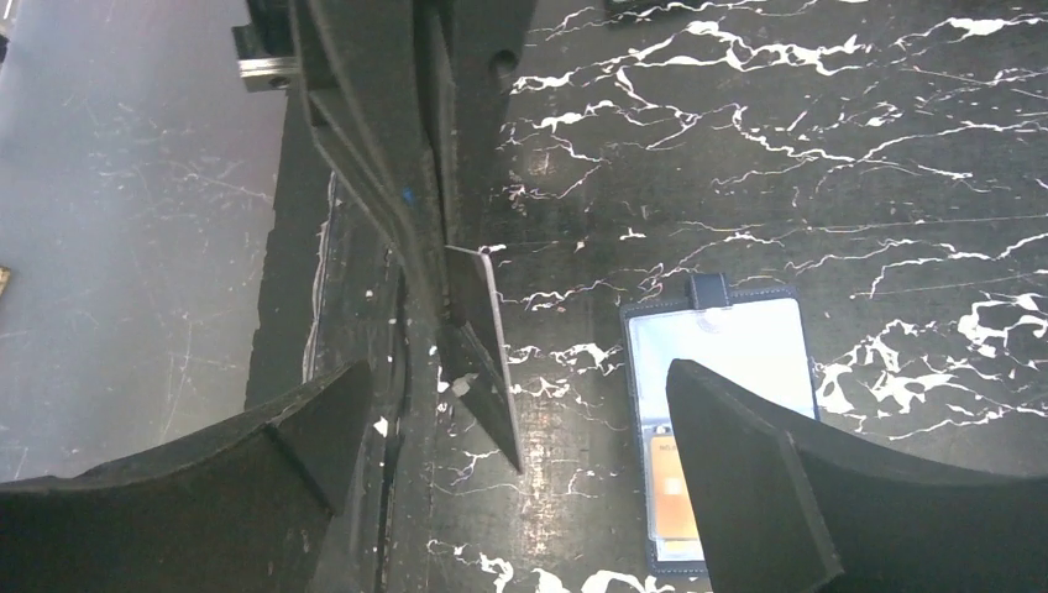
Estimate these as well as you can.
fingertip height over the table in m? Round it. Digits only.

0.19

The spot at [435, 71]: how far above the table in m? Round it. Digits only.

0.24

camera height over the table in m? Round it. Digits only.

0.34

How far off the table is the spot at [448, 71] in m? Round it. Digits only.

0.24

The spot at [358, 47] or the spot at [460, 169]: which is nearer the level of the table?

spot at [460, 169]

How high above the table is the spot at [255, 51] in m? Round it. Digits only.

0.23

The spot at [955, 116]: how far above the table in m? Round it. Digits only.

0.00

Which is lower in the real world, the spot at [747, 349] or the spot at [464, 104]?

spot at [747, 349]

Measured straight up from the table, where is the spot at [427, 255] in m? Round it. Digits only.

0.21

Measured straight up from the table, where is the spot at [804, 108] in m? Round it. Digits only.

0.00

